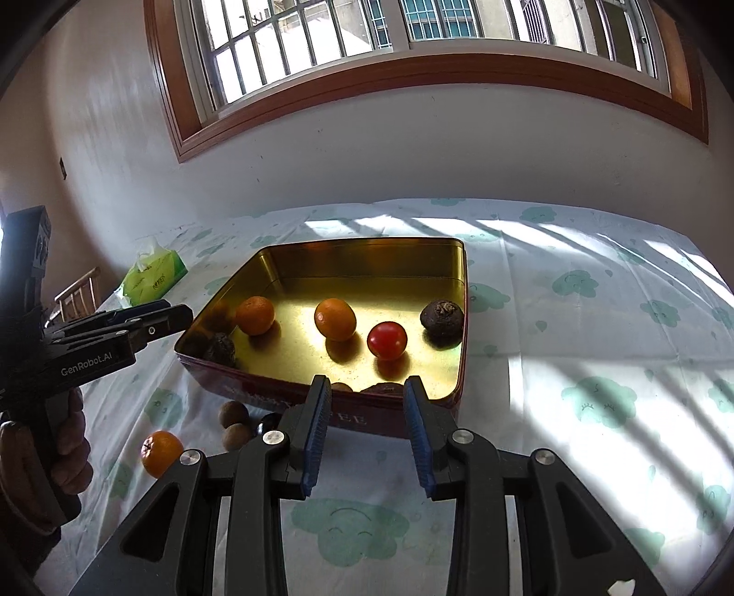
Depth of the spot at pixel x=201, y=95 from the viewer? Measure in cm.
64.2 centimetres.
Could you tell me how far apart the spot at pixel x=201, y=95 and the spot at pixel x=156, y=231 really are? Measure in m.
0.678 metres.
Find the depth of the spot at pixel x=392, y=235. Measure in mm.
386 millimetres.
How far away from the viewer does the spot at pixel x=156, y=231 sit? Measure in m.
1.025 metres.
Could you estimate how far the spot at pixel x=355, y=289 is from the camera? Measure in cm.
30.4 centimetres.
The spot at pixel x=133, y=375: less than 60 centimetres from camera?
Yes.
